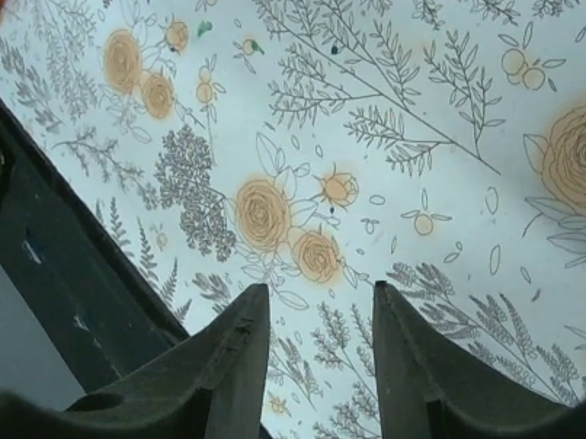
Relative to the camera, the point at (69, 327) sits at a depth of 474 mm.
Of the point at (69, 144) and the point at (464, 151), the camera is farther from the point at (69, 144).
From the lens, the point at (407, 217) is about 255 mm away.
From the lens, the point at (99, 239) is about 433 mm away.
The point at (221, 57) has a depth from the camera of 314 mm.
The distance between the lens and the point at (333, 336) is 294 mm.
